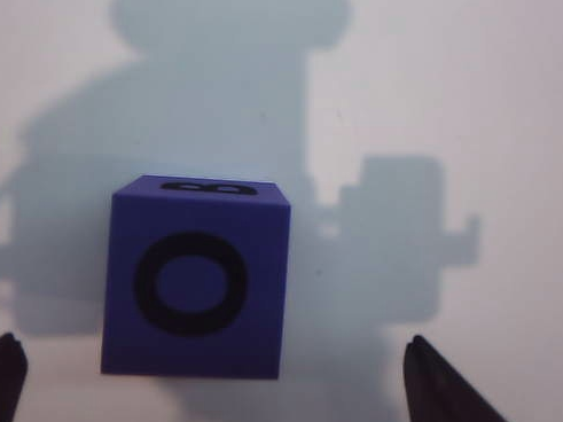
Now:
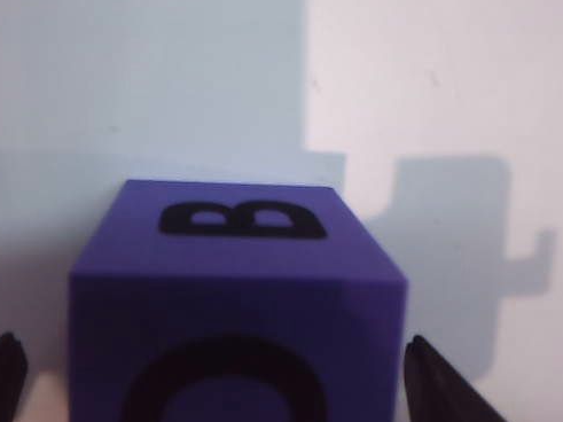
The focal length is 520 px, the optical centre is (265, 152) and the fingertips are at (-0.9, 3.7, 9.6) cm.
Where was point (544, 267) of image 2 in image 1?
[472, 241]
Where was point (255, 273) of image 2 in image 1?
[209, 198]
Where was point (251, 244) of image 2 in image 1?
[211, 193]
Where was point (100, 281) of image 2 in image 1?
[127, 195]
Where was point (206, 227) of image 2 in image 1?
[188, 189]
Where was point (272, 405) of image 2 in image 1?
[220, 274]
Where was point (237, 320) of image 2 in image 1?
[199, 222]
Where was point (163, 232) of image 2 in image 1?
[163, 188]
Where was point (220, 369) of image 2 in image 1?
[190, 250]
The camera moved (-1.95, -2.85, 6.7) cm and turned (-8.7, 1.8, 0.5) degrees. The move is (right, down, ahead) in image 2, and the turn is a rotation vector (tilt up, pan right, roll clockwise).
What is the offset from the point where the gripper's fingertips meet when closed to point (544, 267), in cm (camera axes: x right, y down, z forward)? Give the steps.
Same point in image 1: (472, 241)
Lens distortion: small
With the camera's turn undone = (472, 241) rotated by (8.7, -1.8, -0.5) degrees = (451, 159)
Disparity in y = 159 − 267 = -108 px
Pixels from centre = 159 − 152 = 7 px
Depth = (focal length × move down − pixels from centre × move ahead) / disparity = (520 × (-2.85) − 7 × 6.7) / (-108) = (-1482 − 46.9) / (-108) = -1528.9 / (-108) = 14.2 cm
Right of the camera = (x − centre x) × depth / focal length = (544 − 265) × 14.2 / 520 = 7.6 cm
Down from the camera = (y − centre y) × depth / focal length = (267 − 152) × 14.2 / 520 = 3.1 cm
Offset = (right, down, depth) − fingertips = (7.6, 3.1, 14.2) − (-0.9, 3.7, 9.6) = (8.5, -0.6, 4.6) cm
Between the fingers? no
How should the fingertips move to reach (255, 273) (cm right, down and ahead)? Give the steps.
Same point in image 1: (209, 198)
Lens distortion: small
With the camera's turn undone = (209, 198) rotated by (8.7, -1.8, -0.5) degrees = (193, 119)
Disparity in y = 119 − 273 = -154 px
Pixels from centre = 119 − 152 = -33 px
Depth = (focal length × move down − pixels from centre × move ahead) / disparity = (520 × (-2.85) − (-33) × 6.7) / (-154) = (-1482 − (-221.1)) / (-154) = -1260.9 / (-154) = 8.2 cm
Right of the camera = (x − centre x) × depth / focal length = (255 − 265) × 8.2 / 520 = -0.2 cm
Down from the camera = (y − centre y) × depth / focal length = (273 − 152) × 8.2 / 520 = 1.9 cm
Offset = (right, down, depth) − fingertips = (-0.2, 1.9, 8.2) − (-0.9, 3.7, 9.6) = (0.7, -1.8, -1.4) cm
Between the fingers? no
